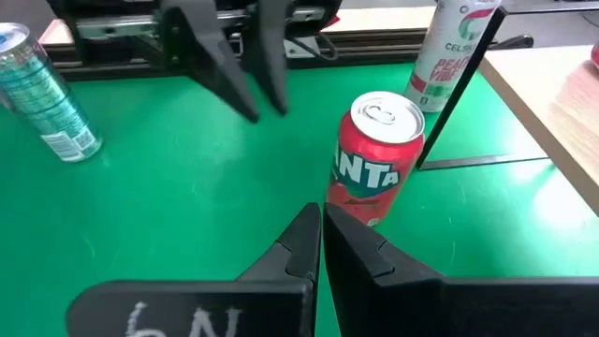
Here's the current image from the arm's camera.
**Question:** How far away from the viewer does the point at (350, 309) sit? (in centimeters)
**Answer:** I'd say 7.4 centimeters.

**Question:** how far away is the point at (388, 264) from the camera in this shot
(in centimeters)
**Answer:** I'd say 6.4 centimeters.

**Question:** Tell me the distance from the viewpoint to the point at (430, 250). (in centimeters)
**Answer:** About 28.8 centimeters from the camera.

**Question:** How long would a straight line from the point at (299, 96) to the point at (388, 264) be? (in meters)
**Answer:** I'd say 0.374 meters.

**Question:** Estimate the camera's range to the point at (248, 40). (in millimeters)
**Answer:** About 214 millimeters.

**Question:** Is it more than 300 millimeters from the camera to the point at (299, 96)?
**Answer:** yes

